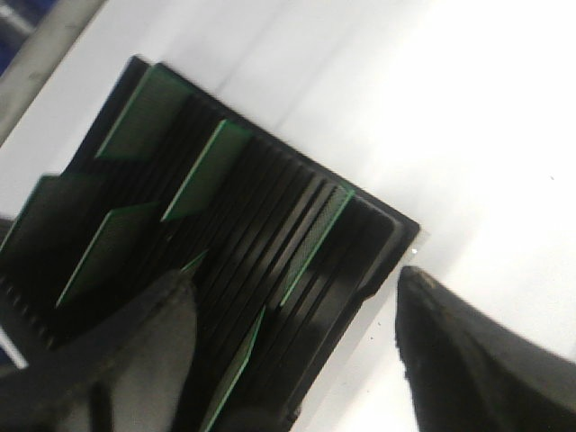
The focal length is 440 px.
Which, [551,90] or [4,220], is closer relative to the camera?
[551,90]

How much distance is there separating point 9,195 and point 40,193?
0.18 meters

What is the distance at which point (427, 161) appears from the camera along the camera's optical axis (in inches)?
11.56

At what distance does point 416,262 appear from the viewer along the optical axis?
0.918 feet

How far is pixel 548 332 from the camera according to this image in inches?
9.66

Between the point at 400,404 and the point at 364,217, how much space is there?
0.367 feet

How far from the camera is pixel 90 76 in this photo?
1.397ft

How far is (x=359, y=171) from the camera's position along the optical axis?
30.8cm

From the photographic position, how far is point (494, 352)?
2.94 inches

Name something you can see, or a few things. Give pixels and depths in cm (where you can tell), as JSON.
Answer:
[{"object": "rack", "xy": [378, 243], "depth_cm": 25.8}, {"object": "circuit board", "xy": [315, 234]}]

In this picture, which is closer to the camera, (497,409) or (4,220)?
(497,409)

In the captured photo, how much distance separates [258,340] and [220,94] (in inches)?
7.94

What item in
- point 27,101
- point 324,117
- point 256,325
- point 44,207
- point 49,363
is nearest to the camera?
point 49,363

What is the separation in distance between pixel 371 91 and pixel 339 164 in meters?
0.06

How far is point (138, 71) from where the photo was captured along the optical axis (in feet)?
1.14

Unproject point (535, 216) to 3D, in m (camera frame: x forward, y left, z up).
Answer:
(0.263, -0.145, -0.012)

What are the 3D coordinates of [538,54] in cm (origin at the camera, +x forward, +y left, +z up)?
(28.7, -16.1, 9.1)

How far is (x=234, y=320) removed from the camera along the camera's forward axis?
285mm
